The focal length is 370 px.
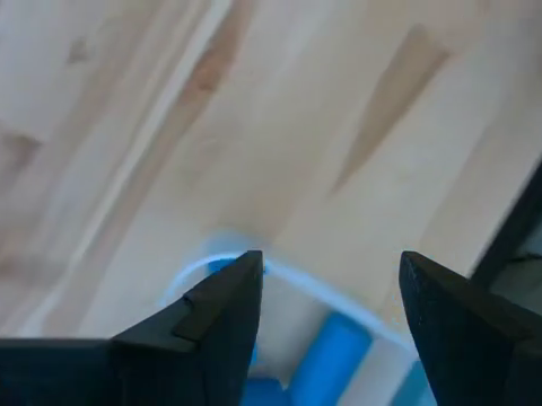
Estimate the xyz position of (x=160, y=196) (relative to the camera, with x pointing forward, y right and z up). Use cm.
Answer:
(21.2, -6.1, 0.3)

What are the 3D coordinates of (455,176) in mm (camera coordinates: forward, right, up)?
(237, 125, 18)

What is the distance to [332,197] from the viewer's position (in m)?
0.227

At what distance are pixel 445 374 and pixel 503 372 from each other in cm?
2.1

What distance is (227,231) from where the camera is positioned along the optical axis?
22.0 centimetres

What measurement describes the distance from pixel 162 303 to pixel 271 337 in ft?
0.234

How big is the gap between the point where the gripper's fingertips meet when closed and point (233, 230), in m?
0.120

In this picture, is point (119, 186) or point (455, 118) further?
point (455, 118)

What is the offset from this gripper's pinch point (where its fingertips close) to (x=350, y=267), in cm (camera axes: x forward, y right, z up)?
(12.8, 3.2, -2.3)

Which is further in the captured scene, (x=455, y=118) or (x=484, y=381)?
(x=455, y=118)

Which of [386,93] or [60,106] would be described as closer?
[60,106]

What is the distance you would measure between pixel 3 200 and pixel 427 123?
245 mm

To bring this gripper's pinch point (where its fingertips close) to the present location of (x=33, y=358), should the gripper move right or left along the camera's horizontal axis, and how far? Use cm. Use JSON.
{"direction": "left", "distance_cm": 4.3}

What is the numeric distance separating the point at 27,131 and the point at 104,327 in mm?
114

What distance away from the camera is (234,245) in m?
0.222

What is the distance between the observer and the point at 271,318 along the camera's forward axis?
0.765 feet

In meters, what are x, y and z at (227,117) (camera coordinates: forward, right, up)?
(0.210, -0.024, 0.048)

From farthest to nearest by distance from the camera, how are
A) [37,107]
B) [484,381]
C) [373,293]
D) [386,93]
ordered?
[373,293] > [386,93] > [37,107] > [484,381]

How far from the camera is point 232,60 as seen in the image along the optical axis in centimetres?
20.6

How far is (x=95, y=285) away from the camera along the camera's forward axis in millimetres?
214

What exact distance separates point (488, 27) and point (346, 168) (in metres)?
0.132

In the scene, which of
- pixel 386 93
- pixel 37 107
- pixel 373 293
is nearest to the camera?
pixel 37 107

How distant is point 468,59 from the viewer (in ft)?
0.740

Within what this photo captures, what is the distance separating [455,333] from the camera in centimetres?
7.3

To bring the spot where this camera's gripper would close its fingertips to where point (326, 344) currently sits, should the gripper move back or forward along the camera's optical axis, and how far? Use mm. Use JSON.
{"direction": "forward", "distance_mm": 106}

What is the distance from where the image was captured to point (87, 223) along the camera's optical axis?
208 mm

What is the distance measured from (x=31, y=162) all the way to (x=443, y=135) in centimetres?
24.0
